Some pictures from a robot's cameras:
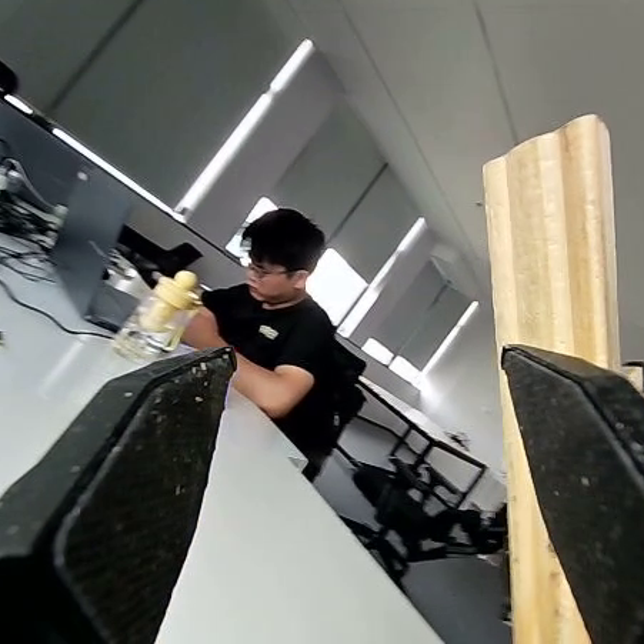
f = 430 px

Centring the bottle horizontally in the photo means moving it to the right.
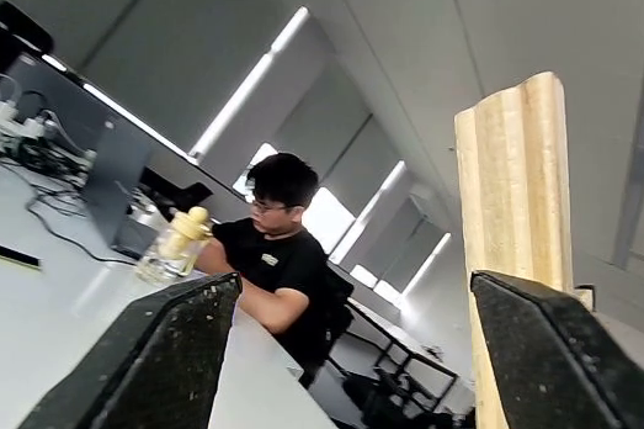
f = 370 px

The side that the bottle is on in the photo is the left.
